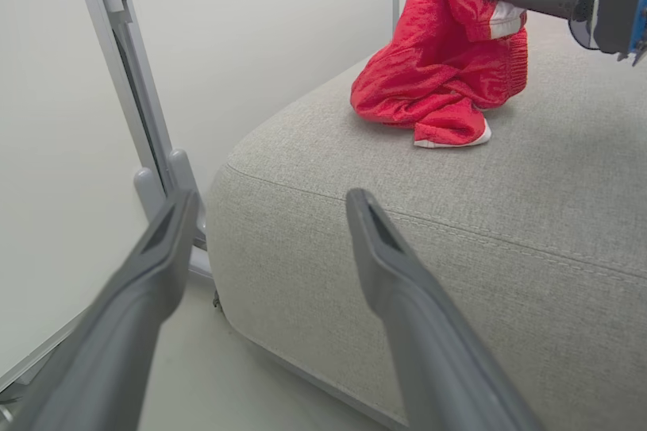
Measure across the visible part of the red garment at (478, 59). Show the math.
Actual span ≈ 12.3 cm
Endpoints: (402, 14), (523, 86)
Span in the image = √((523 - 402)² + (86 - 14)²) = 141 px
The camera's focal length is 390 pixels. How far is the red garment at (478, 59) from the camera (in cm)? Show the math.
Distance from the camera = focal length · actual span / span in the image = 390 · 12.3 / 141 = 34.0 cm
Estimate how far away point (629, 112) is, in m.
0.32
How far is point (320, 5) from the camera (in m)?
1.00
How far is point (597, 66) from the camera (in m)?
0.41
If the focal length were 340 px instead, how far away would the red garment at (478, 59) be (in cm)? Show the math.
Distance from the camera = focal length · actual span / span in the image = 340 · 12.3 / 141 = 29.7 cm
